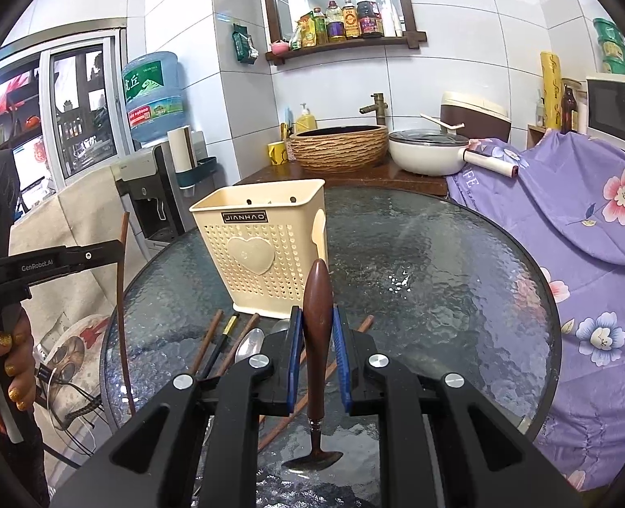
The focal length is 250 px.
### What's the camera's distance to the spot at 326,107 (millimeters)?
1083 millimeters

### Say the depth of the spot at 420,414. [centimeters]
5.1 centimeters

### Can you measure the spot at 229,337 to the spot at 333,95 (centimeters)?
116.4 centimeters

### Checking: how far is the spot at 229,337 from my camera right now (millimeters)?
294 millimeters

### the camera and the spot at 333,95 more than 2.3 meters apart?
No

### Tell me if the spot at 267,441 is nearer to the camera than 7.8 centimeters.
No

